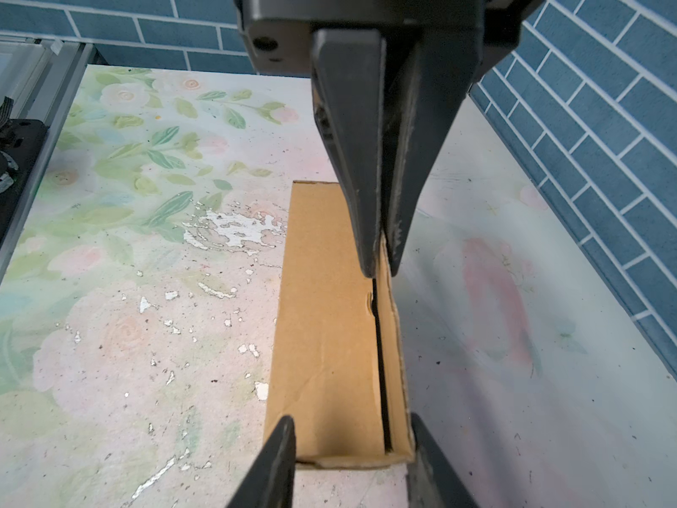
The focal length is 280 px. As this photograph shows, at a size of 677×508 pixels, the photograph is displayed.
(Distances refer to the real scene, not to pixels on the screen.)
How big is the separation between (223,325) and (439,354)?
0.228 m

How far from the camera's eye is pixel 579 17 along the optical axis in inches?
17.79

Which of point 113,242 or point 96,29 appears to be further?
point 96,29

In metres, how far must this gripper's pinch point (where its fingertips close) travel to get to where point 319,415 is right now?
0.027

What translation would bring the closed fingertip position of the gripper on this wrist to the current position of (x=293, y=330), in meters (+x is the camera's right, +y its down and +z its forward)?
(-0.023, -0.020, 0.043)

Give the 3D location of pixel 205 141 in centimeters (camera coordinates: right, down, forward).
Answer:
(-19.1, -15.1, 42.4)

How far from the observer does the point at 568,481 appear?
0.258 metres

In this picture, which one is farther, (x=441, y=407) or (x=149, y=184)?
(x=149, y=184)

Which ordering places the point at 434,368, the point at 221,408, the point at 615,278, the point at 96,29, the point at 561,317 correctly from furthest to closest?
the point at 96,29, the point at 615,278, the point at 561,317, the point at 434,368, the point at 221,408

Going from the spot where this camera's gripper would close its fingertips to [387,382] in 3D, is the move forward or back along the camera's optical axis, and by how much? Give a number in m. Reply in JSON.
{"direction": "forward", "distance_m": 0.029}

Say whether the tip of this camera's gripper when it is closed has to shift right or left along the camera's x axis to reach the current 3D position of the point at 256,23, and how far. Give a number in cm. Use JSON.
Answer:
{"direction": "left", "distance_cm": 2.1}

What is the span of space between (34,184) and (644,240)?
30.57 inches

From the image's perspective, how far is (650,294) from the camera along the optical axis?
384mm

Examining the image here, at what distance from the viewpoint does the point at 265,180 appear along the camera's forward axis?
0.402 m

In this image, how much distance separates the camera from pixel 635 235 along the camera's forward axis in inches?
15.62

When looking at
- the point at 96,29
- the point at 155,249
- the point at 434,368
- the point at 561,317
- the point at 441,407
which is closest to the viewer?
the point at 441,407

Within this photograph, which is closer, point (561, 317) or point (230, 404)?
point (230, 404)

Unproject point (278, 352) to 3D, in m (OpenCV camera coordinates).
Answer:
(-0.027, 0.042, 0.129)

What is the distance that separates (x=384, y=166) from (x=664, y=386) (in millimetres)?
479

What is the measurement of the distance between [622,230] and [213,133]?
2.023 ft

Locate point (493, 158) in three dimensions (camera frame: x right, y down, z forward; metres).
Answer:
(0.285, -0.163, 0.523)

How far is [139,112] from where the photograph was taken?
0.434 metres

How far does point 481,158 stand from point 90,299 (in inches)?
23.00

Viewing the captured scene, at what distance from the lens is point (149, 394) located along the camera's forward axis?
0.805 feet

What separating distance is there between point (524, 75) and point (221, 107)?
1.815 feet

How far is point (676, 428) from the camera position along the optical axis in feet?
0.996

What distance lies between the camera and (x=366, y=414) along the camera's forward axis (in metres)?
0.115
